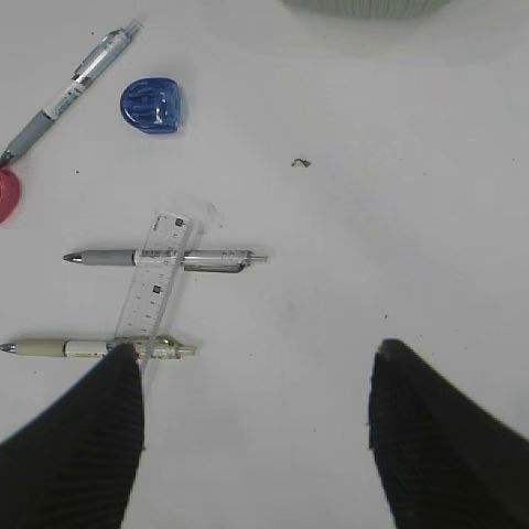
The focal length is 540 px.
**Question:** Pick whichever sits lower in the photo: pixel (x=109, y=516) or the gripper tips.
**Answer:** pixel (x=109, y=516)

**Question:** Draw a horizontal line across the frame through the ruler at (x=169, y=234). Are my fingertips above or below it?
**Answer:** below

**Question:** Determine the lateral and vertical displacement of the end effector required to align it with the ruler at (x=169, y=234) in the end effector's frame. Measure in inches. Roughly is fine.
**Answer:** left 2 inches / down 3 inches

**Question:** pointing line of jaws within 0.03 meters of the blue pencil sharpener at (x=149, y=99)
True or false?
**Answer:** false

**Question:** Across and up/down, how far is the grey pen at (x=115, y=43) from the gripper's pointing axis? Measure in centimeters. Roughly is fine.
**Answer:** left 9 centimeters / up 4 centimeters

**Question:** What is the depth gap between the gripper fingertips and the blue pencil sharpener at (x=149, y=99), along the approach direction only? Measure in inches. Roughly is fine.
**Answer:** about 11 inches

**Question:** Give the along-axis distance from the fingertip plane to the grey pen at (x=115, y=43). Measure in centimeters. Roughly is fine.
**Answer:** about 32 centimeters

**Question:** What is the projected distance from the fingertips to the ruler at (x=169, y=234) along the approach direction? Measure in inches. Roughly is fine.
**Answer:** about 10 inches

